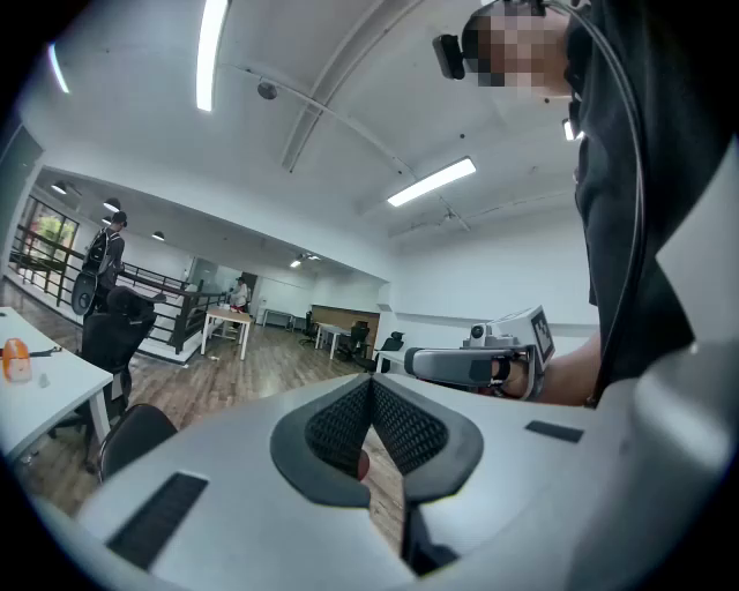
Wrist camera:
Can you estimate how far the point at [245, 339] is from the point at [340, 331]? (in metres) Leave out the unit. Answer: 2.36
The point at [259, 294]: more than 9 meters from the lens or not? Answer: no
How far off is the point at [245, 339] from whoever took this picture? (in metres) Leave out the unit. Answer: 2.61
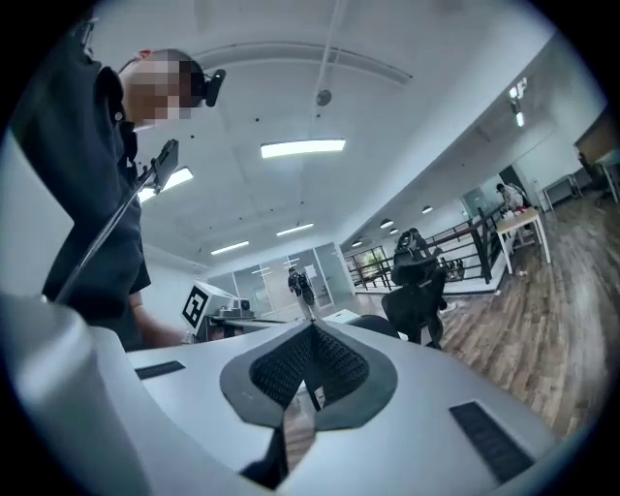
Can you estimate how far the point at [411, 292] is from the point at [248, 275]? (in metres) Leave out the unit. Answer: 5.03
The point at [233, 164]: more than 1.6 meters from the lens or not? Answer: yes
How far off is the point at [299, 131] from whoever took this picture? (in metres) Leave out the unit. Answer: 2.17
